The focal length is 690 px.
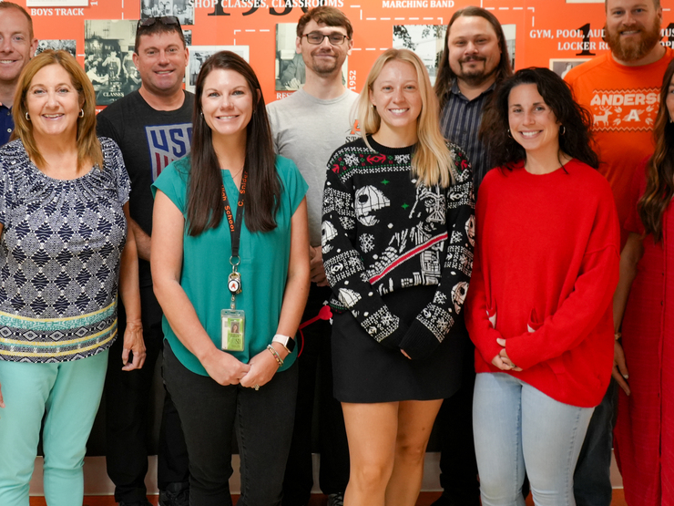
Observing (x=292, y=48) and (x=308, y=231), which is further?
(x=292, y=48)

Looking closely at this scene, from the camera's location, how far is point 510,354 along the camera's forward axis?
2.18 meters

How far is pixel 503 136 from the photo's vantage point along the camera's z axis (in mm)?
2334

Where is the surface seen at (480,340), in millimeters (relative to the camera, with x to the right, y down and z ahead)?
(459, 281, 2259)

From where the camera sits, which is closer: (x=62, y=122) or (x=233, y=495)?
(x=62, y=122)

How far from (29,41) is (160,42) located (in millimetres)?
582

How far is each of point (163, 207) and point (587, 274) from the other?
1330 millimetres

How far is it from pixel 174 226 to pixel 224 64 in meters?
0.53

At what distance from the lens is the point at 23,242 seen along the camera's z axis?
2045 millimetres

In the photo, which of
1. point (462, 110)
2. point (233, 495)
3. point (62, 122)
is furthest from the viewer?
point (233, 495)

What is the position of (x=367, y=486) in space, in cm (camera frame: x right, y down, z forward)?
(9, 74, 221)

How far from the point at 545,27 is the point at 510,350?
1851 mm

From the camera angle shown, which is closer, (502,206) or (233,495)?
(502,206)

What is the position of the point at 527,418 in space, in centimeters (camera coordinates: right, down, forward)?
(61, 53, 225)

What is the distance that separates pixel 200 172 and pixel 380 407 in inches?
36.6

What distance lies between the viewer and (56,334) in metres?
2.12

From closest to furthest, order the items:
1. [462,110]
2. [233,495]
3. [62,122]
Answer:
[62,122] < [462,110] < [233,495]

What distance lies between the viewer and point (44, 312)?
2.11 m

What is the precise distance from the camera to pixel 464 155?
2392 mm

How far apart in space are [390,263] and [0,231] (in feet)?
3.99

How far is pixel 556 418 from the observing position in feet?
7.24

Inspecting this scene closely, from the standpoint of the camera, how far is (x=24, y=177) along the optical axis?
210 cm

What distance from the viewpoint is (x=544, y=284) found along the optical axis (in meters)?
2.19
